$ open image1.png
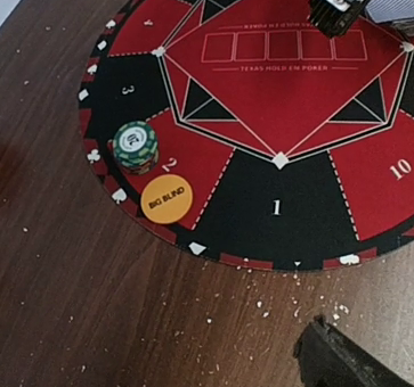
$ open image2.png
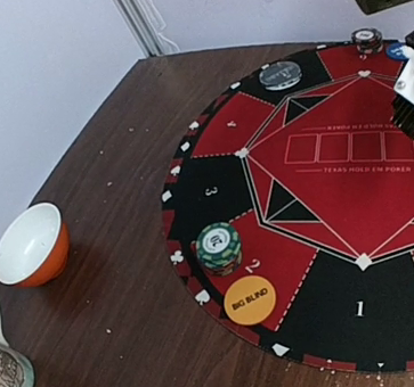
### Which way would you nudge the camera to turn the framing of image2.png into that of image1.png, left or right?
right

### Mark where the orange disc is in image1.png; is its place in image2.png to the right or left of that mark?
right

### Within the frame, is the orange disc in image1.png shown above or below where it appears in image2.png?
above

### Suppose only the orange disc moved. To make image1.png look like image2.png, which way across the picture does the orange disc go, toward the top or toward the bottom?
toward the bottom

